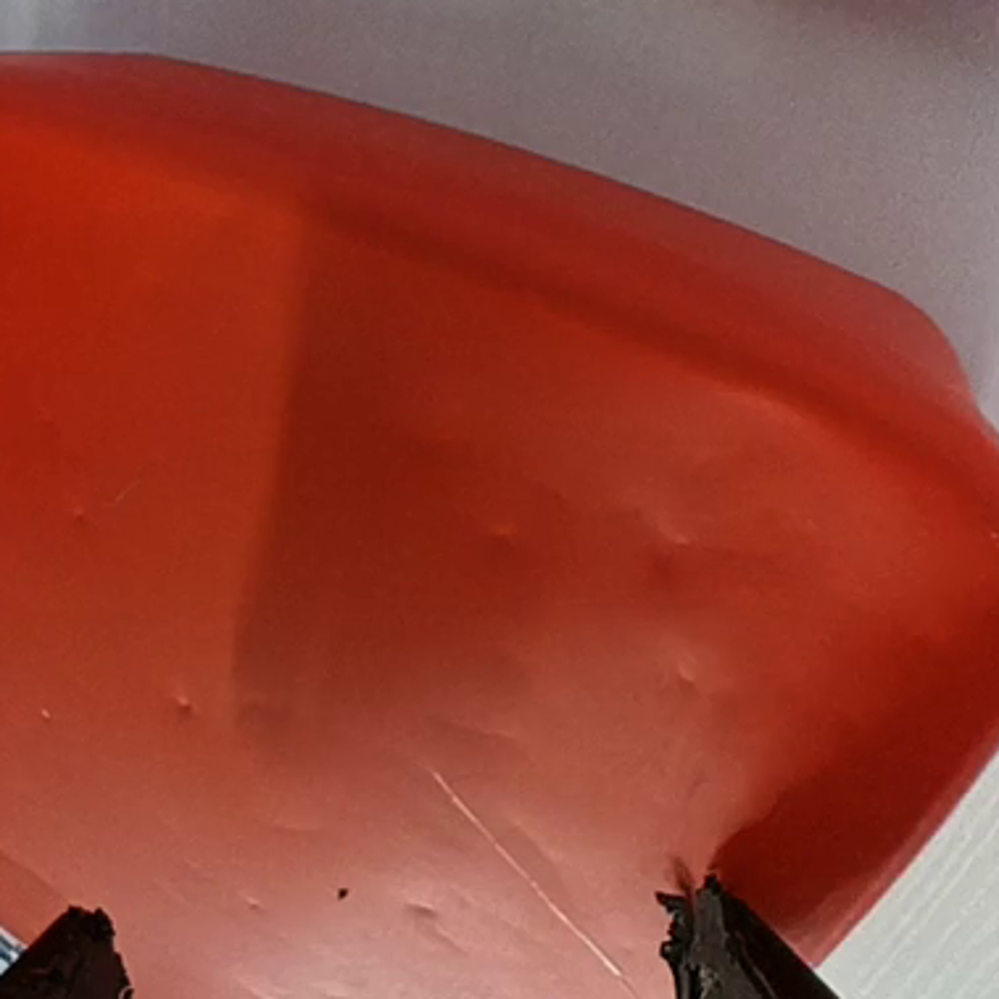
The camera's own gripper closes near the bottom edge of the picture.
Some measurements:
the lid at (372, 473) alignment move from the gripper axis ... left: 2 mm, up: 50 mm
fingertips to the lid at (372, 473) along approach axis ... 22 mm
